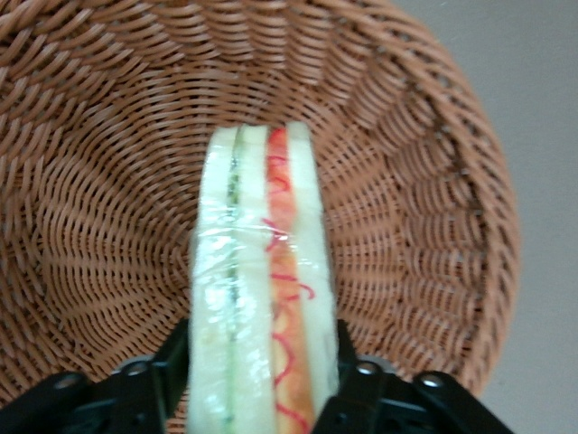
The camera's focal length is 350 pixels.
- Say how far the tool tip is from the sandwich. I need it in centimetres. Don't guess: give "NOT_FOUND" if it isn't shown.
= 4.8
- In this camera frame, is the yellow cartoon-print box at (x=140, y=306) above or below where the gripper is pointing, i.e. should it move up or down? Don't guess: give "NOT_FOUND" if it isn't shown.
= NOT_FOUND
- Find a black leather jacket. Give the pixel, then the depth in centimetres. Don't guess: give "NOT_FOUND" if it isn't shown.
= NOT_FOUND
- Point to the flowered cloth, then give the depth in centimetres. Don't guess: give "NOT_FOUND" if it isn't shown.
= NOT_FOUND
